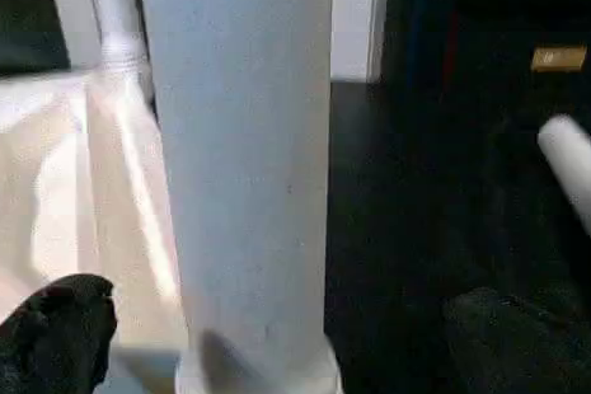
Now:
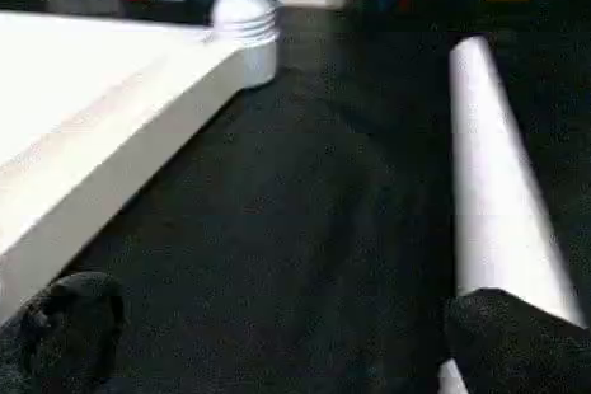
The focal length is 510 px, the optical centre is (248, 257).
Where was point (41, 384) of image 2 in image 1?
on the gripper
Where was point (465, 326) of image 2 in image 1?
on the gripper
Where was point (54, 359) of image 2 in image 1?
on the gripper
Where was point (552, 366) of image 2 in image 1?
on the gripper
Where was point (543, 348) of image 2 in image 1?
on the gripper
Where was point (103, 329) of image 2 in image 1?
on the gripper
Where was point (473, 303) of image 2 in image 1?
on the gripper
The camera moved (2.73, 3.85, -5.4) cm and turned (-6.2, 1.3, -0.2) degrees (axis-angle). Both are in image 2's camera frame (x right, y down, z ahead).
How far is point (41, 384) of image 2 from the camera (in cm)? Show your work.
In image 1: it moves with the camera, so can't triangulate
Depth ≈ 6.8 cm
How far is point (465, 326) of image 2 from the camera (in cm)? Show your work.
In image 1: it moves with the camera, so can't triangulate
Depth ≈ 8.8 cm
